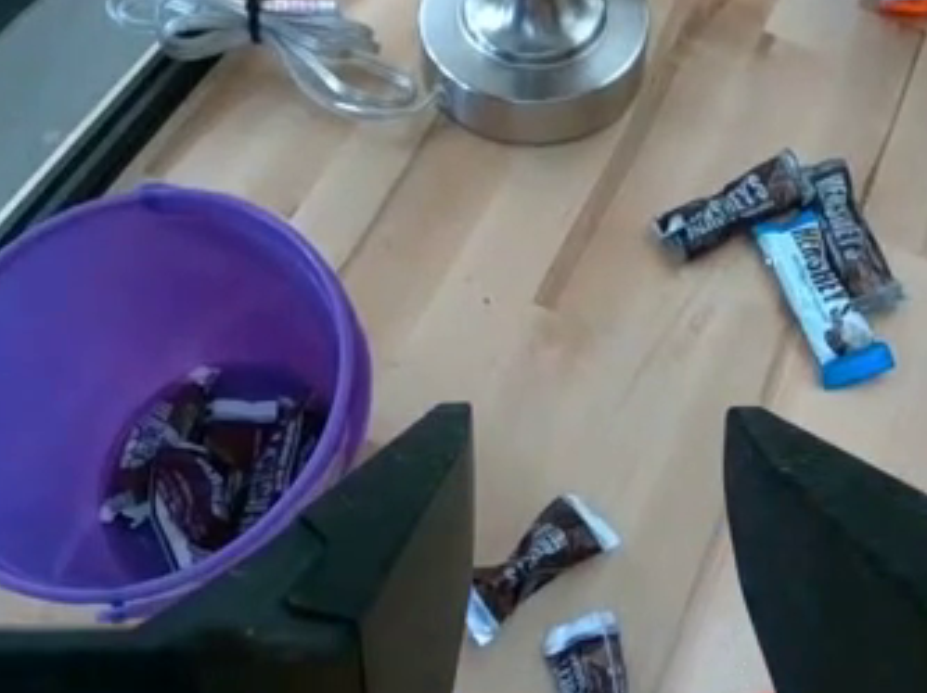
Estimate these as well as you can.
[request] If the purple basket located at (162,282) were pushed a little toward the right edge of the frame, would it get farther from the centre?
[reply] no
[request] For the purple basket located at (162,282) to come late in a sideways sweep across the picture, which side should the sweep start on, left or right?
[reply] right
[request] After mirroring the image left-to-right, on which side of the gripper, right or left, would the dark brown candy located at (694,226) sit?
[reply] left
